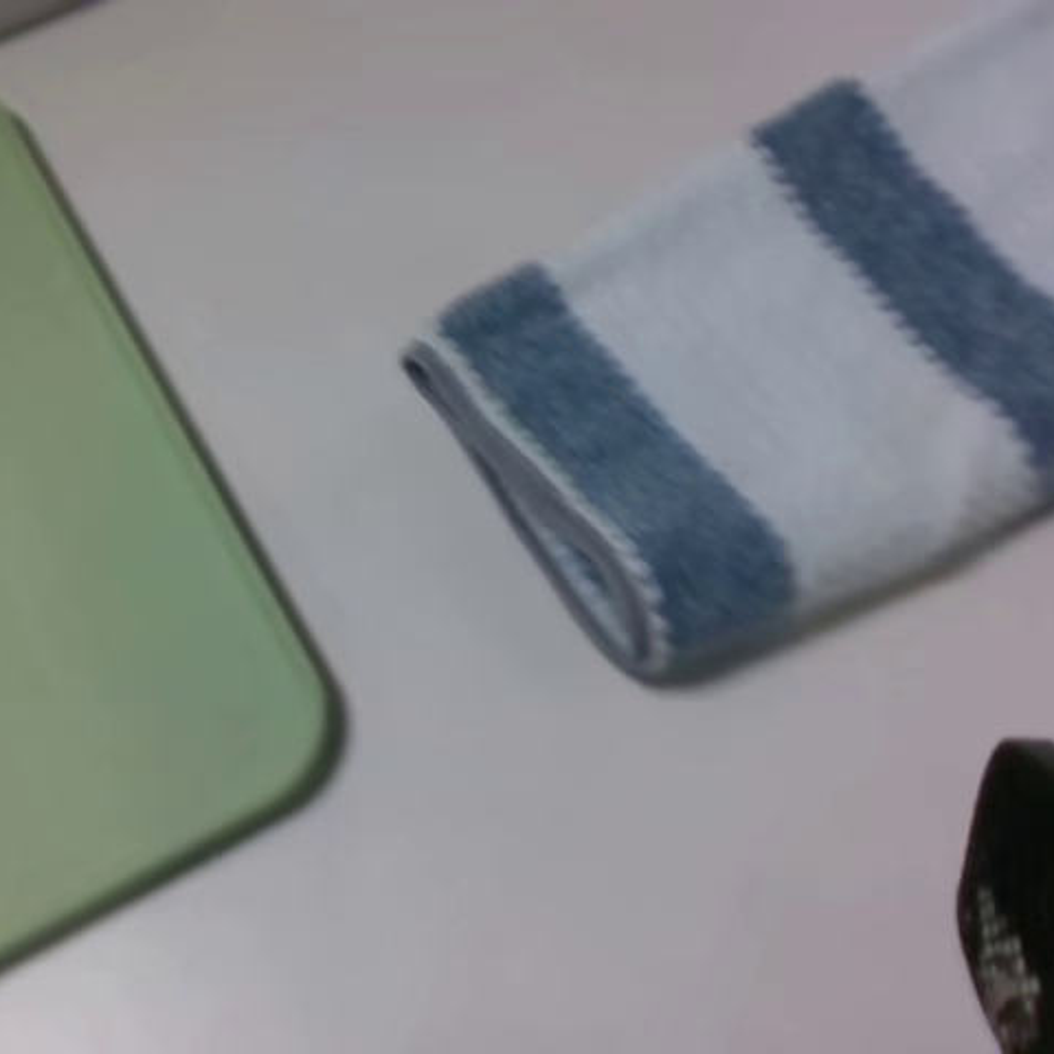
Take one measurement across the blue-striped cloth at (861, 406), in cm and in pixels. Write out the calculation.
Actual size ≈ 16.3 cm
Endpoints: (716, 156), (948, 554)
Size in pixels = √((948 - 716)² + (554 - 156)²) = 461 px
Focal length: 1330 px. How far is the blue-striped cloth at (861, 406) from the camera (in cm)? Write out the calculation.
Depth = focal length · actual size / size in pixels = 1330 · 16.3 / 461 = 47.0 cm
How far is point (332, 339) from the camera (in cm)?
50.9
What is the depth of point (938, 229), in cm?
47.3
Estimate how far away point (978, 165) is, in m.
0.484
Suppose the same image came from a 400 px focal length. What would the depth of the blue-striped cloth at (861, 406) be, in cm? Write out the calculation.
Depth = focal length · actual size / size in pixels = 400 · 16.3 / 461 = 14.1 cm
